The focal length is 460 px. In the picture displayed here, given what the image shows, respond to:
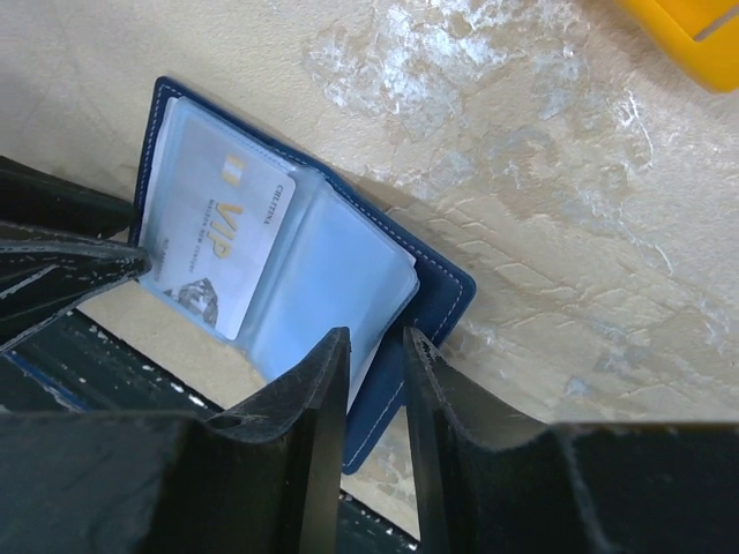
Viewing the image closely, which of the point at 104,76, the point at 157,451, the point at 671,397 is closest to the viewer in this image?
the point at 157,451

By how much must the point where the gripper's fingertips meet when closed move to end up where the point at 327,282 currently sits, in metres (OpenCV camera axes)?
(-0.019, -0.019, 0.027)

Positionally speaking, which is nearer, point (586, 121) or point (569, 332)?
point (586, 121)

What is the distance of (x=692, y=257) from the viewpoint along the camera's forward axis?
0.149 m

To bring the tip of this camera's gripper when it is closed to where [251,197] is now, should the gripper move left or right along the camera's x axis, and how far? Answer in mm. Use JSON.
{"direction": "left", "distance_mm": 49}

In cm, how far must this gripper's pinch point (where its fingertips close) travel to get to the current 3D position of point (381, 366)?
2.9

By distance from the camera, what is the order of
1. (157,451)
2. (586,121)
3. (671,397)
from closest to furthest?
(157,451) → (586,121) → (671,397)

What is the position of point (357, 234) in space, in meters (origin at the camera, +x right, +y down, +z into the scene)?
(-0.008, -0.018, 0.163)

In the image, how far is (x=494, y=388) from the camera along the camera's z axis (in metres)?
0.189

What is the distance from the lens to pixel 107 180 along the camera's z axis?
0.218m

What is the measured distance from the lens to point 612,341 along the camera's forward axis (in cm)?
16.7

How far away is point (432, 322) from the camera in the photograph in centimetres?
16.5

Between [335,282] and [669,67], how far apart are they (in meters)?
0.128

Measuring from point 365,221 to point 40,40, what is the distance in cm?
17.7

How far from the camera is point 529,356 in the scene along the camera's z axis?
0.179 metres

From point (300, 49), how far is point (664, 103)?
124 mm

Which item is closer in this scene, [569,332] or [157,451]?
[157,451]

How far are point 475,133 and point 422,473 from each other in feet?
0.370

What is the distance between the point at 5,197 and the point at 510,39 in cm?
19.4

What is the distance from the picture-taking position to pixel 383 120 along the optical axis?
166mm

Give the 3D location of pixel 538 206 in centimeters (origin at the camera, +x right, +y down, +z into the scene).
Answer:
(5.6, -2.7, 15.9)

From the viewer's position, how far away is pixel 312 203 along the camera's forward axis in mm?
173

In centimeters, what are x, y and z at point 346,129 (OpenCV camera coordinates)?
(-1.2, -5.9, 17.2)

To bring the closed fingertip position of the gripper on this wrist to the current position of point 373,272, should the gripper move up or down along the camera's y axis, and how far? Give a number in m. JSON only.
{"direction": "up", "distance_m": 0.022}

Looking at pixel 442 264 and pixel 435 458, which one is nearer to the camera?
pixel 435 458

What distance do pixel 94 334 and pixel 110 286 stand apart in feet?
0.278

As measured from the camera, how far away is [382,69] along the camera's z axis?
160 millimetres
